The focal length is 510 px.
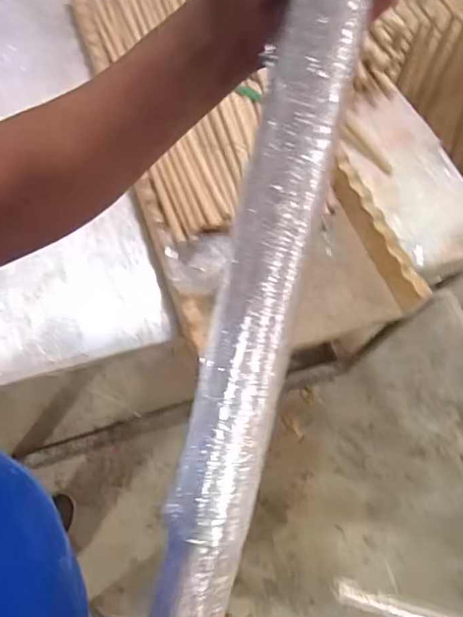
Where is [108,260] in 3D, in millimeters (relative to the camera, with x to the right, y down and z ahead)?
(-199, -83, 790)

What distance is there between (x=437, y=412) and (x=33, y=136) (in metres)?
1.57

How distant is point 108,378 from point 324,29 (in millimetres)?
1307

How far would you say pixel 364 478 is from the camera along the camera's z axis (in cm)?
152.2

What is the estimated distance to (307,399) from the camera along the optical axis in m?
1.54

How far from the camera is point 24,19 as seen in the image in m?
1.01

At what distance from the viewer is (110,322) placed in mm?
751

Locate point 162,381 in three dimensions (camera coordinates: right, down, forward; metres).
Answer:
(-0.206, 0.198, 1.475)

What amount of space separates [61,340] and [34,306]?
71mm

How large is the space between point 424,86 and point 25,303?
1329 mm

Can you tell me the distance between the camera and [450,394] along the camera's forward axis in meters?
1.67

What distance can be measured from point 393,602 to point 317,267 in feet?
2.38

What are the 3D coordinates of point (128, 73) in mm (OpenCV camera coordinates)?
(-70, -159, 320)

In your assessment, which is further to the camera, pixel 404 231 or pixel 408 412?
pixel 408 412

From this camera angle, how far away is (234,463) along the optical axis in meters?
0.31

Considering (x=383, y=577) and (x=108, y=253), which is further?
(x=383, y=577)

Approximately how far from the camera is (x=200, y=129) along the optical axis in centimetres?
71.4

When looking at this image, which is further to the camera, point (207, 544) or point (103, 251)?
point (103, 251)

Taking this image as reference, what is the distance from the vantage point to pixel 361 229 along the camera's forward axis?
2.662 ft

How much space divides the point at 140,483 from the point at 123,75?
1.25 m

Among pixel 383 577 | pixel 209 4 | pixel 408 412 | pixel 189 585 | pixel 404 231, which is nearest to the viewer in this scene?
pixel 209 4

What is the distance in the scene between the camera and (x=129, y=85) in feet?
1.05

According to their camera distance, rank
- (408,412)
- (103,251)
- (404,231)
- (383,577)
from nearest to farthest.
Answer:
(103,251) → (404,231) → (383,577) → (408,412)
